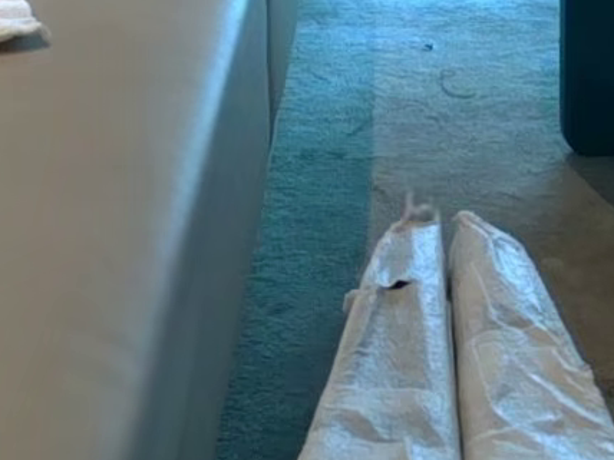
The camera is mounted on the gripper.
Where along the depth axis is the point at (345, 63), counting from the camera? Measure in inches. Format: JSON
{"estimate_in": 65.1}
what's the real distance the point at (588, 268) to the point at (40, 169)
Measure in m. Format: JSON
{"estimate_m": 0.807}
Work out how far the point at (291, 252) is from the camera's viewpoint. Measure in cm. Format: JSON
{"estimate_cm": 121.7}
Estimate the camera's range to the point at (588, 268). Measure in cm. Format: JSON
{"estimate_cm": 118.1}
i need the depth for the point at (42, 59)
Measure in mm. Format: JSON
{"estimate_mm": 680}
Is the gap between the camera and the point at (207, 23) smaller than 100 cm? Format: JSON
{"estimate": true}
